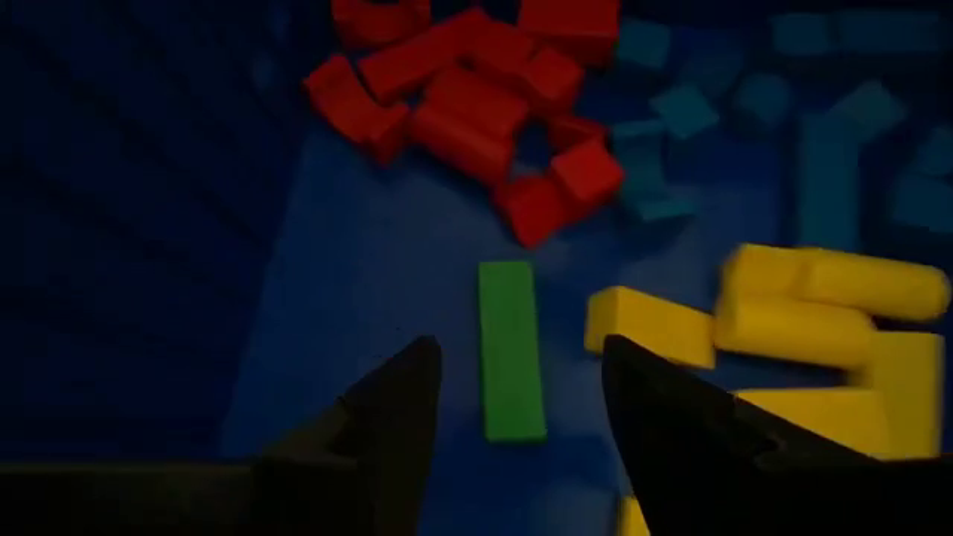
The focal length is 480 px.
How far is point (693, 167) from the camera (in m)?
0.286
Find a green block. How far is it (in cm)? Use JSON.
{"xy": [514, 416], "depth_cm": 23.0}
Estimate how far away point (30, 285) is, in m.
0.137
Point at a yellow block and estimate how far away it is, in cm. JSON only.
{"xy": [663, 325], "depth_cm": 24.1}
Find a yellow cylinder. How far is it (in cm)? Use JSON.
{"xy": [895, 289], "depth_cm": 23.1}
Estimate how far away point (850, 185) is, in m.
0.263
